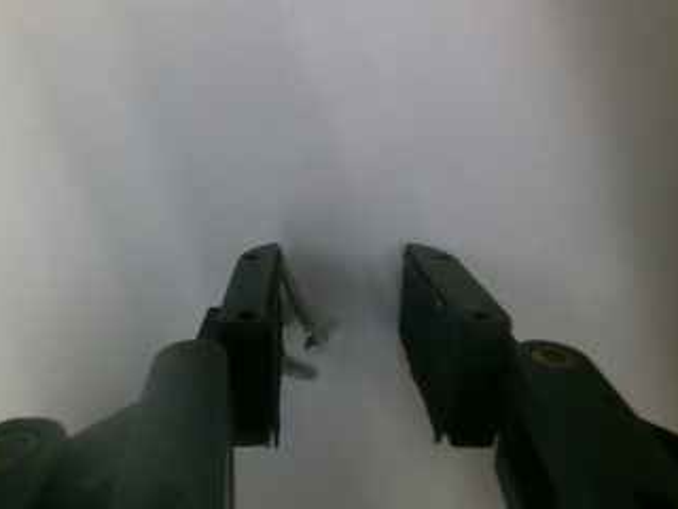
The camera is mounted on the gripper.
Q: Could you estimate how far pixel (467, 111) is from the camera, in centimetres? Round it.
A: ~10 cm
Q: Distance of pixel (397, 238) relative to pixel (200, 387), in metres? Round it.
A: ~0.06 m
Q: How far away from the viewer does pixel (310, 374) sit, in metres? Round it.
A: ~0.11 m
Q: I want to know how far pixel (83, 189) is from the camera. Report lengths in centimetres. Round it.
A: ~11 cm
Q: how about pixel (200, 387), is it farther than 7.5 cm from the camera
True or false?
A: false
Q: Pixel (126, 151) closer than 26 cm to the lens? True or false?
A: true
